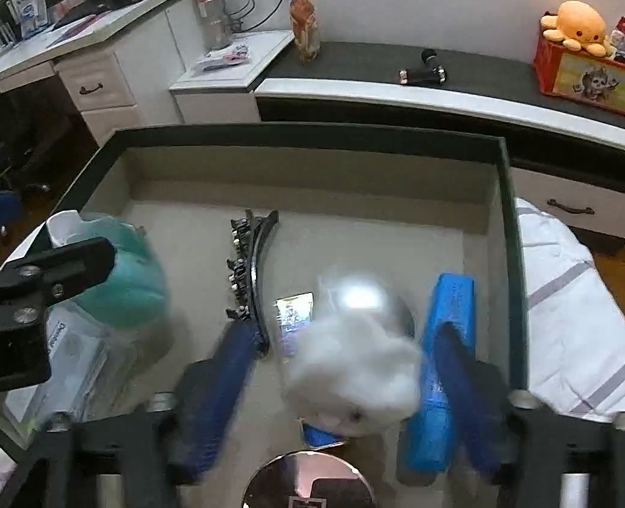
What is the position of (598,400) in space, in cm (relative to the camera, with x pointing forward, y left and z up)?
(14.1, -14.6, -8.0)

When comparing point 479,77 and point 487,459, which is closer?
point 487,459

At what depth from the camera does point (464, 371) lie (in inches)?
3.57

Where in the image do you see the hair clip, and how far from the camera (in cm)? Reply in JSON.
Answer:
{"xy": [249, 263], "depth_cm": 21.2}

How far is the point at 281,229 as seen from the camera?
24.1 centimetres

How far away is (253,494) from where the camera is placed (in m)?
0.106

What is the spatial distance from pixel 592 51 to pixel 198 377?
1066 millimetres

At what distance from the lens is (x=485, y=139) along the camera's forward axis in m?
0.189

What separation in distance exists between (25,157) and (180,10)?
1.092m

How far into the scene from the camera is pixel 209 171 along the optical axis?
0.861 feet

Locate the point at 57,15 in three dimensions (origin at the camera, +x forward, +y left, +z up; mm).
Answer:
(1248, 1317, 1159)

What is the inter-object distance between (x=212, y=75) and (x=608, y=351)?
115.7cm

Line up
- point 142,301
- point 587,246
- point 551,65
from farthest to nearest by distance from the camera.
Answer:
point 587,246 > point 551,65 > point 142,301

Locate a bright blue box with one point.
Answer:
(436, 366)

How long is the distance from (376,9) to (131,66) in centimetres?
76.8

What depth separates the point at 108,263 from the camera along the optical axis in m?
0.135

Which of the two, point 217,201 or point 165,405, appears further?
point 217,201

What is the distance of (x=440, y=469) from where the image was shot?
0.135m

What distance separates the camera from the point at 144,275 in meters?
0.166
